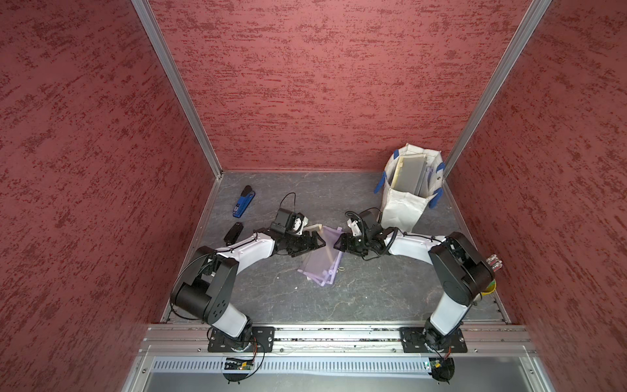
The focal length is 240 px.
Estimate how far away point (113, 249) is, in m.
0.64
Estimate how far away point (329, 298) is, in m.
0.84
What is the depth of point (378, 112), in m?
0.99
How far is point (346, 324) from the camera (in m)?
0.81
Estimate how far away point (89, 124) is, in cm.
57.3
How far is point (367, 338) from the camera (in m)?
0.77
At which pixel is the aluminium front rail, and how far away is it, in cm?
(483, 339), 76.9 cm
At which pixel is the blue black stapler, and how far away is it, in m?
(248, 194), 1.105 m
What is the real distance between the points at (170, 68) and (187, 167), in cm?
37.3
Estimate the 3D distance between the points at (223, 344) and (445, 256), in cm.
70.6
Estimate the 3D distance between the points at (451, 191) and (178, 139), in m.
1.28
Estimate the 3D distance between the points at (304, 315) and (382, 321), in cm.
26.7
